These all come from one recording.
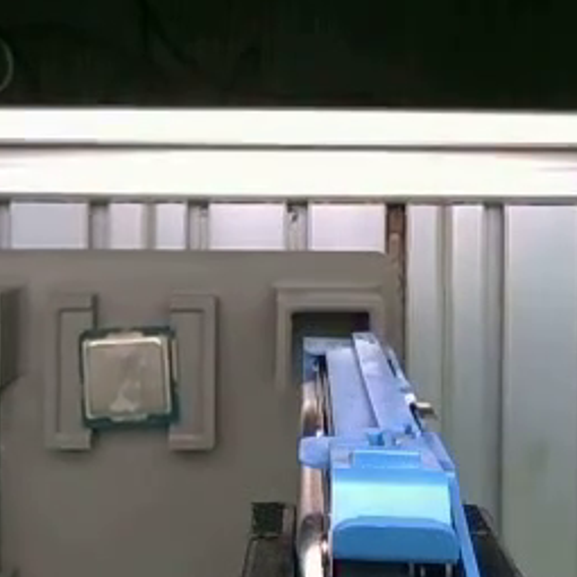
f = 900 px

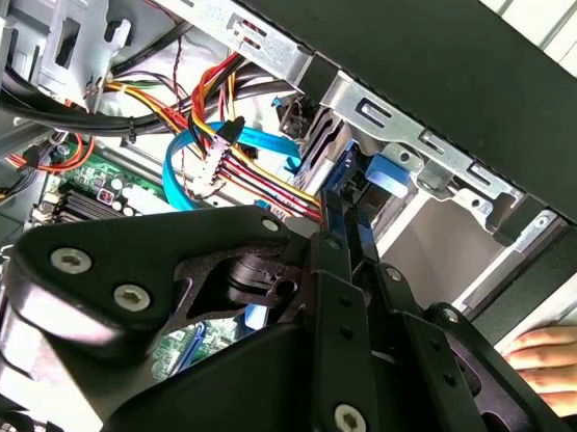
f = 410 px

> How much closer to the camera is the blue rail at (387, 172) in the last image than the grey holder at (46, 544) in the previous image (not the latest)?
0.196m
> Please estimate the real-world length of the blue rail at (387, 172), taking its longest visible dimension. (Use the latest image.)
0.017m
